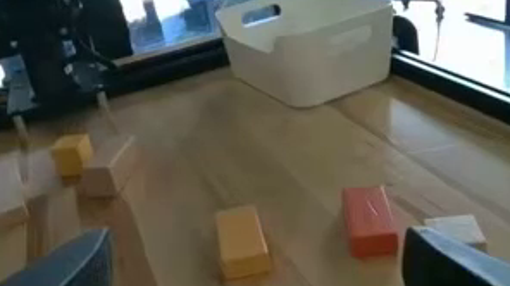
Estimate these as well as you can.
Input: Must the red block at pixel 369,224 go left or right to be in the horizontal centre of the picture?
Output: Left
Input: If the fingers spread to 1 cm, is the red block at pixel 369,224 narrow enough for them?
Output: No
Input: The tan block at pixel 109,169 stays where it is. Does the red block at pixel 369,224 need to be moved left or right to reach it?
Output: Left
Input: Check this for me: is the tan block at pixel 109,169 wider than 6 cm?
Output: No
